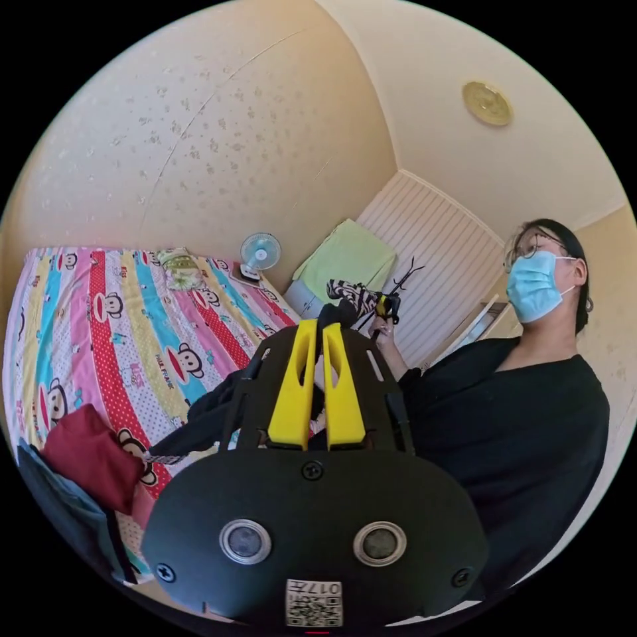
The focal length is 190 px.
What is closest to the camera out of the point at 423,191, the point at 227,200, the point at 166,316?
the point at 166,316

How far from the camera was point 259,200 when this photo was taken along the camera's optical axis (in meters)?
1.321

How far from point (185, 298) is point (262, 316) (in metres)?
0.565

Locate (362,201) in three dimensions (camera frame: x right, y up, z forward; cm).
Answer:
(56.2, 173.5, 226.7)

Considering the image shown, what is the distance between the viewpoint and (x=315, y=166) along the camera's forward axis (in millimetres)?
1364

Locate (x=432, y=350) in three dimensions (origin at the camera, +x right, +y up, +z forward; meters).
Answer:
(1.512, -0.352, 2.317)

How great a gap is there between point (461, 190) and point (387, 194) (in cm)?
109.6

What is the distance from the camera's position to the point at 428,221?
2111mm

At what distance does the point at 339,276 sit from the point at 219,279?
4.798 feet

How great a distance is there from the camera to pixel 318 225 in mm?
2123

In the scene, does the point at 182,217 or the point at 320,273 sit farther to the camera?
the point at 320,273

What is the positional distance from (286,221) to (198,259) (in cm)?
96.0

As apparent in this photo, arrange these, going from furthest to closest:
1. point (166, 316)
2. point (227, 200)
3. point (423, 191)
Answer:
1. point (423, 191)
2. point (227, 200)
3. point (166, 316)

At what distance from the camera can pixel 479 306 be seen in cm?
191.1

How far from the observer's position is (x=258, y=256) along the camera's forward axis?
1493mm

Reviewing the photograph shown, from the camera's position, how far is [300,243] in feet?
7.073

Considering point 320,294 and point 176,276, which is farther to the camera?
point 320,294

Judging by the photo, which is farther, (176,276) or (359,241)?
(359,241)

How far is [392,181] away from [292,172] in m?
1.821

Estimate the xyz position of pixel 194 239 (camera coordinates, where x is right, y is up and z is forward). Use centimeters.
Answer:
(-100.0, 66.2, 116.6)

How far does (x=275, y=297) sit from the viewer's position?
1673 mm

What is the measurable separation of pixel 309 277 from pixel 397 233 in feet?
4.506

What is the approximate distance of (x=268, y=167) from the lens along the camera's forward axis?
1.112 metres
